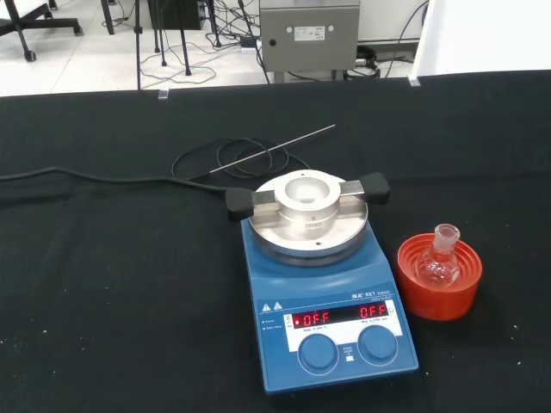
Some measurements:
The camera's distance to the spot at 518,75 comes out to 107.0 centimeters.
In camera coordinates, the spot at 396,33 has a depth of 280.6 centimeters.
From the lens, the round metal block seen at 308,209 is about 58.2 centimeters away.
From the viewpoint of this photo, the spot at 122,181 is 81.6 centimeters away.
